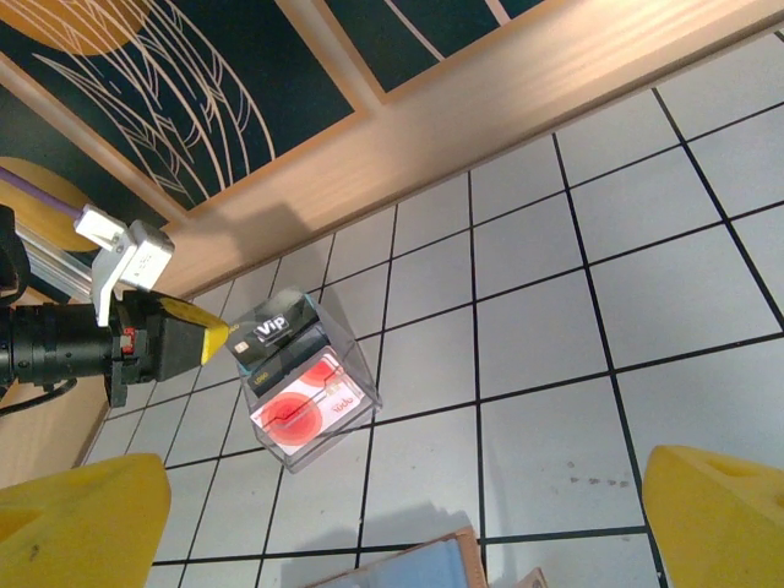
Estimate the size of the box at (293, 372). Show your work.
Real size: about 14.8 cm
Opposite edges: (249, 312), (341, 437)
Size in the image = sqrt((341 - 249)^2 + (437 - 312)^2) = 155 px
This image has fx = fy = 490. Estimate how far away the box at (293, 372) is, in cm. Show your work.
Depth = focal length * real size / size in the image = 490 * 14.8 / 155 = 46.8 cm
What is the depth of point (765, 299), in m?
0.300
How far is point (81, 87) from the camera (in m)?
0.571
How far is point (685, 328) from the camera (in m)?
0.317
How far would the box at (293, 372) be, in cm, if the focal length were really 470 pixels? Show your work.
Depth = focal length * real size / size in the image = 470 * 14.8 / 155 = 44.9 cm
